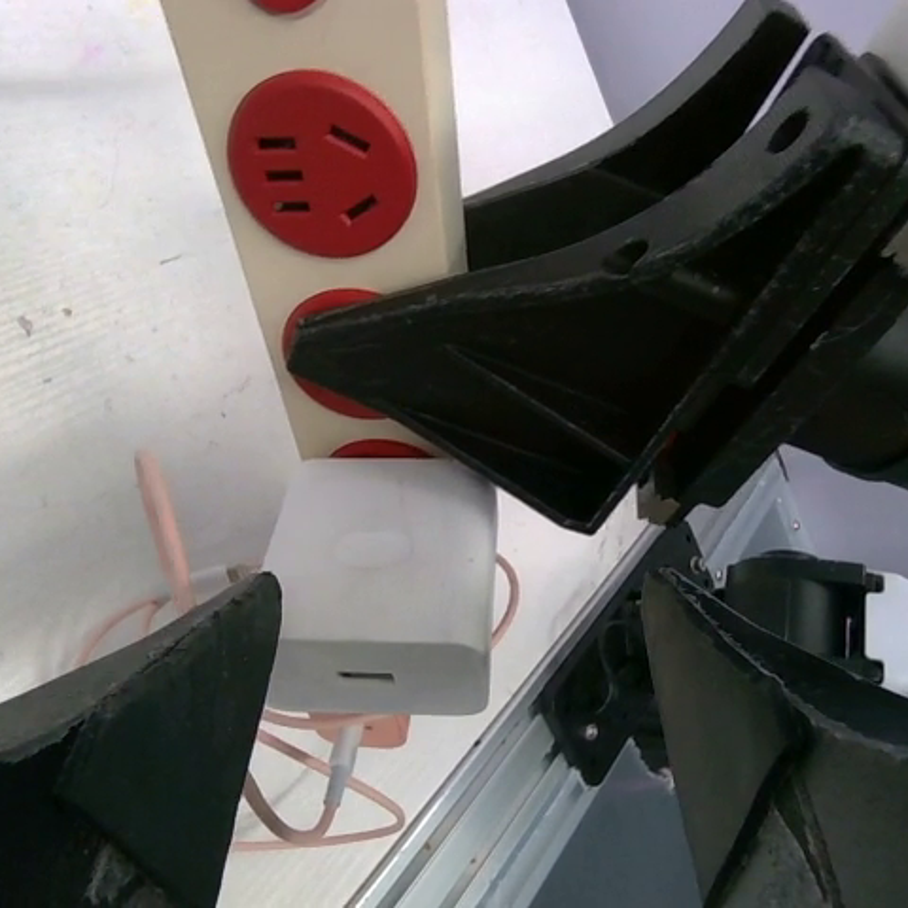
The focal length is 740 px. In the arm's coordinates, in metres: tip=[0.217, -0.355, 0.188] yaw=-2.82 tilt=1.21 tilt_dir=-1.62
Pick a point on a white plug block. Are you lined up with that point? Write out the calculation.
White plug block: at (383, 589)
Spot straight below the gripper: (409, 584)
Gap right in the picture ≈ -0.003 m
Gap up in the picture ≈ -0.001 m
Picture right, in the arm's axes = (cos(yaw), sin(yaw)) = (cos(-2.82), sin(-2.82)) = (-0.949, -0.316)
Picture up, in the arm's axes = (-sin(yaw), cos(yaw)) = (0.316, -0.949)
Move = gap right × picture right + gap up × picture up = -0.003 × (-0.949, -0.316) + (-0.001) × (0.316, -0.949) = (0.003, 0.002) m
Target = tip + move = (0.217, -0.355) + (0.003, 0.002) = (0.220, -0.353) m
Length of the move = √(0.003² + 0.002²) = 0.004 m
Lined up (within 0.02 m)? 0.004 < 0.02, so yes
